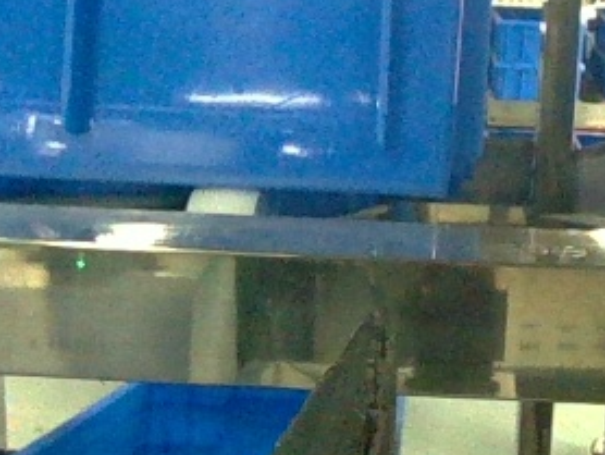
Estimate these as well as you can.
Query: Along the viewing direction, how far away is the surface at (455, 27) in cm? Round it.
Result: About 27 cm
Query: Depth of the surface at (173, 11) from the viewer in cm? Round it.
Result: About 28 cm
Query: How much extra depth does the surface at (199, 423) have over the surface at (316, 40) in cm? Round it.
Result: About 82 cm
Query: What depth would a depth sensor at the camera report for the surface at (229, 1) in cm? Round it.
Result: About 28 cm
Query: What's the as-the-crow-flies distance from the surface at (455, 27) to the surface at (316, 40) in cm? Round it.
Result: About 4 cm
